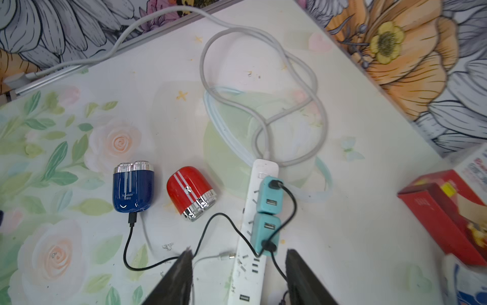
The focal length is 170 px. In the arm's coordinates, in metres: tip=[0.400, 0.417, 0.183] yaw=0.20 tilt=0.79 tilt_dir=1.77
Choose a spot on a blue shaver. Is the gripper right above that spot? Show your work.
Blue shaver: at (132, 175)
Where the gripper would land: (239, 236)
Gap right in the picture ≈ -0.153 m
Gap up in the picture ≈ 0.075 m
Picture right, in the arm's axes = (cos(yaw), sin(yaw)) = (cos(0.20), sin(0.20)) = (0.980, 0.199)
Picture up, in the arm's axes = (-sin(yaw), cos(yaw)) = (-0.199, 0.980)
Move = gap right * picture right + gap up * picture up = -0.153 * (0.980, 0.199) + 0.075 * (-0.199, 0.980) = (-0.165, 0.043) m
Target = tip + move = (0.400, 0.417) + (-0.165, 0.043) = (0.235, 0.460) m
Length of the move = sqrt((-0.165)^2 + 0.043^2) = 0.171 m
Lined up (within 0.02 m)? 0.171 >= 0.02, so no
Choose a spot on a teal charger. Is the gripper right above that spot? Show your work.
Teal charger: at (271, 194)
Where the gripper would land: (239, 236)
Gap right in the picture ≈ 0.037 m
Gap up in the picture ≈ 0.046 m
Picture right, in the arm's axes = (cos(yaw), sin(yaw)) = (cos(0.20), sin(0.20)) = (0.980, 0.199)
Picture up, in the arm's axes = (-sin(yaw), cos(yaw)) = (-0.199, 0.980)
Move = gap right * picture right + gap up * picture up = 0.037 * (0.980, 0.199) + 0.046 * (-0.199, 0.980) = (0.027, 0.052) m
Target = tip + move = (0.400, 0.417) + (0.027, 0.052) = (0.427, 0.469) m
Length of the move = sqrt(0.027^2 + 0.052^2) = 0.059 m
Lined up (within 0.02 m)? 0.059 >= 0.02, so no
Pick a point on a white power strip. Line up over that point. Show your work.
White power strip: at (249, 267)
Where the gripper would land: (239, 236)
Gap right in the picture ≈ 0.012 m
Gap up in the picture ≈ -0.034 m
Picture right, in the arm's axes = (cos(yaw), sin(yaw)) = (cos(0.20), sin(0.20)) = (0.980, 0.199)
Picture up, in the arm's axes = (-sin(yaw), cos(yaw)) = (-0.199, 0.980)
Move = gap right * picture right + gap up * picture up = 0.012 * (0.980, 0.199) + (-0.034) * (-0.199, 0.980) = (0.019, -0.031) m
Target = tip + move = (0.400, 0.417) + (0.019, -0.031) = (0.419, 0.386) m
Length of the move = sqrt(0.019^2 + (-0.031)^2) = 0.036 m
Lined up to begin with (within 0.02 m)? 0.036 >= 0.02, so no
